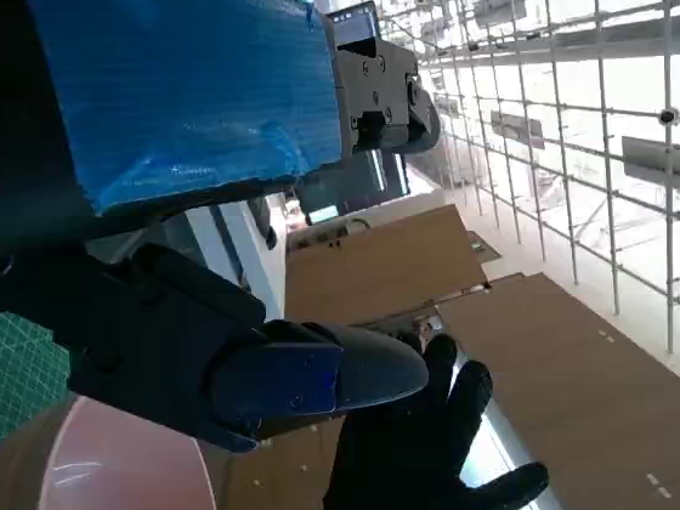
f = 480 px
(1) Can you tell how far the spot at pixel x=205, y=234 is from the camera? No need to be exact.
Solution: 112 cm.
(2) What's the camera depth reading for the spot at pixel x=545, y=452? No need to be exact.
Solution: 215 cm.
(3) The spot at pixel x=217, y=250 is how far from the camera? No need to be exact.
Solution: 116 cm.
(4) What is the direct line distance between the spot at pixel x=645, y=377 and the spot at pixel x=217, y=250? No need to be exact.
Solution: 231 cm.
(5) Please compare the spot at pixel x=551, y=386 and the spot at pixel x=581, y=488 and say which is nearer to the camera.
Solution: The spot at pixel x=581, y=488.
